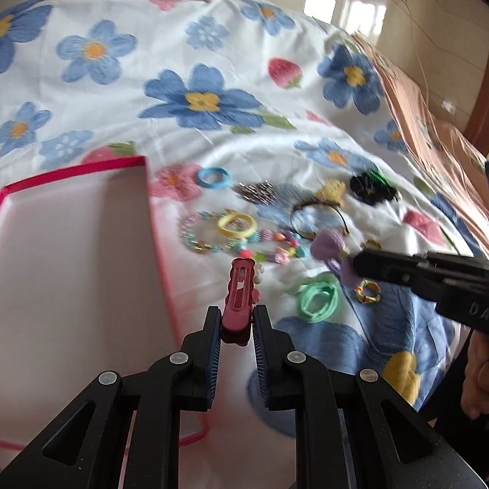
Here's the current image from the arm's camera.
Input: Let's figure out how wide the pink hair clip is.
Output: 0.017 m
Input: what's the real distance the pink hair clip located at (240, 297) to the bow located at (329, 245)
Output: 0.073 m
